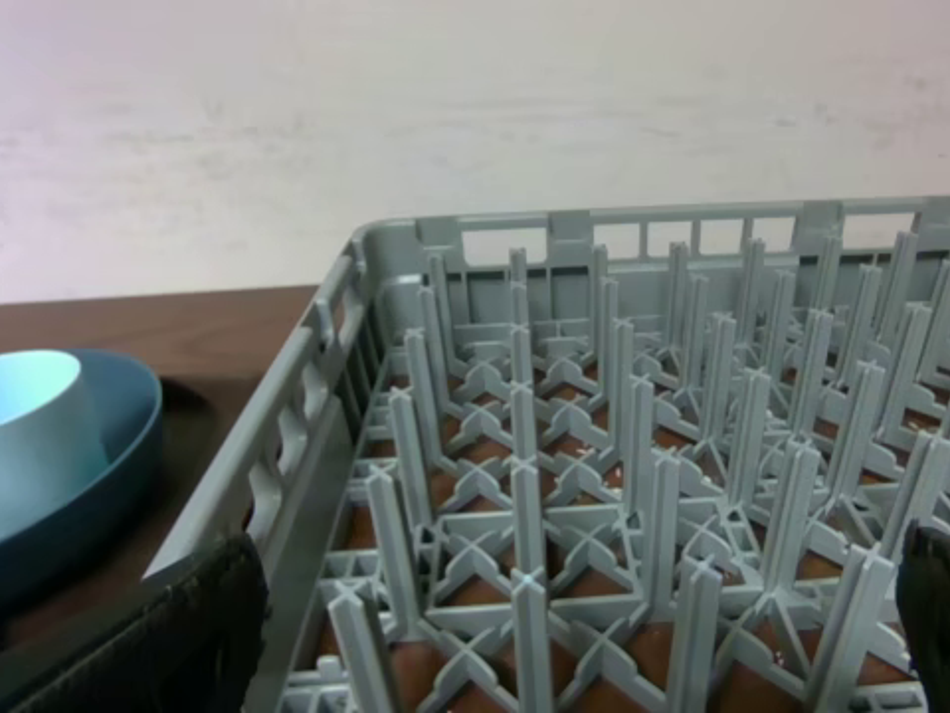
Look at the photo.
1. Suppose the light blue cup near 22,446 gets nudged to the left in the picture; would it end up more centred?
No.
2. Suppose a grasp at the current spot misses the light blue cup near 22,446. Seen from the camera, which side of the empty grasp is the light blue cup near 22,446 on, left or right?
Left.
